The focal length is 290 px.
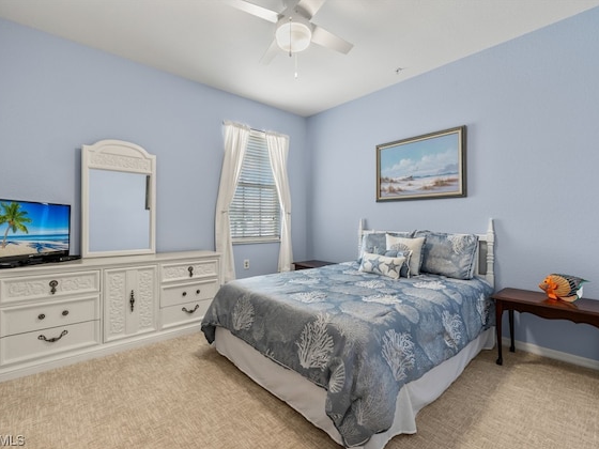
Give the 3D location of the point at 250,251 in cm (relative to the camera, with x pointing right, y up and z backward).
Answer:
(-70, -39, -416)

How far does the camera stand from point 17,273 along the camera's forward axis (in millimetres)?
2136

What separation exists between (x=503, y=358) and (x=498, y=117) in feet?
7.25

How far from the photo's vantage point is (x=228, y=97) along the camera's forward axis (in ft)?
12.6

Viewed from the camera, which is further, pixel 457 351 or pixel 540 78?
pixel 540 78

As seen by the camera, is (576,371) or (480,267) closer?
(576,371)

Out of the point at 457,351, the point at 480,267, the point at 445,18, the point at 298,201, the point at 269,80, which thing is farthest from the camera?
the point at 298,201

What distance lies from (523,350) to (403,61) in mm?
3038

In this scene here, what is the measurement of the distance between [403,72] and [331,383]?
3293 mm

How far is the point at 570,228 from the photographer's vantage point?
2496 mm

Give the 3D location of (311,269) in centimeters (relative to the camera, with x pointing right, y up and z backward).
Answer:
(12, -48, -309)

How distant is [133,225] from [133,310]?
0.88m

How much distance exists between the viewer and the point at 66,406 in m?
1.82

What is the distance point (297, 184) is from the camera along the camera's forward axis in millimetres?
4765

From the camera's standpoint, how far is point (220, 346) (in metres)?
2.54

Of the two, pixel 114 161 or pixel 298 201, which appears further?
pixel 298 201

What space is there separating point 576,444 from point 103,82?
176 inches

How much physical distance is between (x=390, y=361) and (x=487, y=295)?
1641 millimetres

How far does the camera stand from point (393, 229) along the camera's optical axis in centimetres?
369

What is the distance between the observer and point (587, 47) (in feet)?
7.95

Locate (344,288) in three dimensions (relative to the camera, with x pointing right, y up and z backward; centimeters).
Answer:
(36, -50, -235)

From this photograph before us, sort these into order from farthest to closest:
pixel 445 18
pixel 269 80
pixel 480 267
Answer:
pixel 269 80 > pixel 480 267 > pixel 445 18

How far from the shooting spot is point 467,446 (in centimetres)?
154
